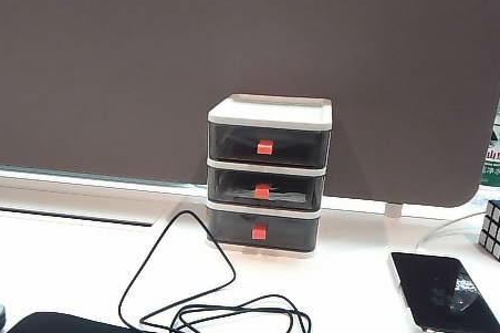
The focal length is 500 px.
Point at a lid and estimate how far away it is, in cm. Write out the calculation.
Pixel: (241, 110)
Endpoints: (213, 108), (331, 115)
Size in pixels = √((331 − 213)² + (115 − 108)²) = 118 px
Real size ≈ 13.1 cm
Distance from the camera = focal length × real size ÷ size in pixels = 500 × 13.1 ÷ 118 = 55.5 cm
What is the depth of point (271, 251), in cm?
57.7
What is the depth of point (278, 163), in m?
0.53
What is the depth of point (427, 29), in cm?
59.7
